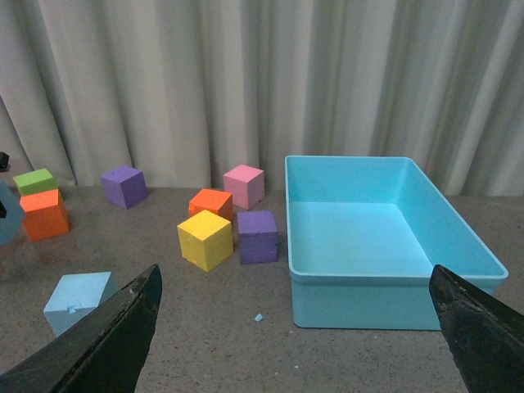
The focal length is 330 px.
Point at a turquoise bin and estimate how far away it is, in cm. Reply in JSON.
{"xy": [372, 225], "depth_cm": 60.5}
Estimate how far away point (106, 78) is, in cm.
62.6
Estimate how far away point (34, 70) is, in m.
0.63
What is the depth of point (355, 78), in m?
0.65
